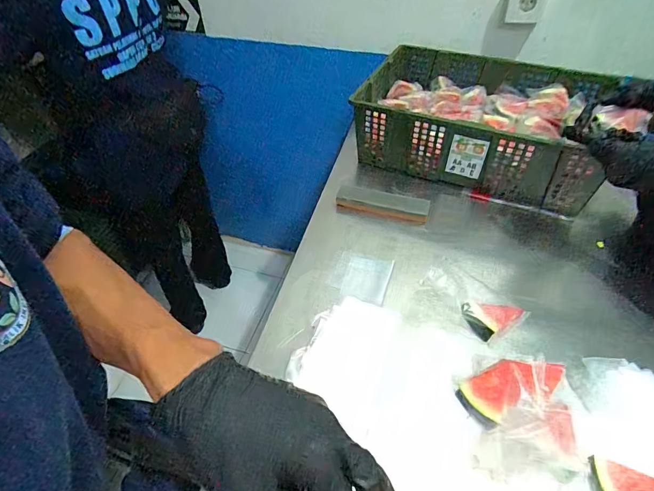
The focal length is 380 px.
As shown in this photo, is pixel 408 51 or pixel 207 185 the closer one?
pixel 408 51

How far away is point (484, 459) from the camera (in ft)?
1.56

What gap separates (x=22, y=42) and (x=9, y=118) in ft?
0.67

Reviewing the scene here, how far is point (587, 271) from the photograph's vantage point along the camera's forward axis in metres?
0.80

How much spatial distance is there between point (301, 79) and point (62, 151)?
27.74 inches

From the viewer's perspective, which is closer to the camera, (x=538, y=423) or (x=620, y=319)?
(x=538, y=423)

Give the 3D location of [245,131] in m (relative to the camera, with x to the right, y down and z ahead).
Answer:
(-0.285, -0.396, 1.327)

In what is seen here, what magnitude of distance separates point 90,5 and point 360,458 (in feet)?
3.53

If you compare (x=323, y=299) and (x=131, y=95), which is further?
(x=131, y=95)

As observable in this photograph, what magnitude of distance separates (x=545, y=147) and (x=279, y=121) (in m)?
0.84

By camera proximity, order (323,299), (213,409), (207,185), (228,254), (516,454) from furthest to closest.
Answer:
1. (228,254)
2. (207,185)
3. (323,299)
4. (516,454)
5. (213,409)

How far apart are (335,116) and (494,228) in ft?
1.65

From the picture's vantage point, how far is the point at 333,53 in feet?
3.61

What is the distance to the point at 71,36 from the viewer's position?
0.87 m

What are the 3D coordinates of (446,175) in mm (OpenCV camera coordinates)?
(283, -166, 900)

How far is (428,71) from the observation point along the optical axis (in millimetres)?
1093

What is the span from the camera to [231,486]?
21.9cm

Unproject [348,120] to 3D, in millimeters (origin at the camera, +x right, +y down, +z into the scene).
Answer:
(52, -296, 907)

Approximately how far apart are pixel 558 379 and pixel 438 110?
69.0 cm

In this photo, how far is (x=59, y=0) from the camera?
33.22 inches

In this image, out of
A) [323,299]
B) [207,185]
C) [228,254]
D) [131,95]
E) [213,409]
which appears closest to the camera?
[213,409]

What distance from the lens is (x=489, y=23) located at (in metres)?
1.16

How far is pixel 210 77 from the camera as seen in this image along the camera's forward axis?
1.24 meters
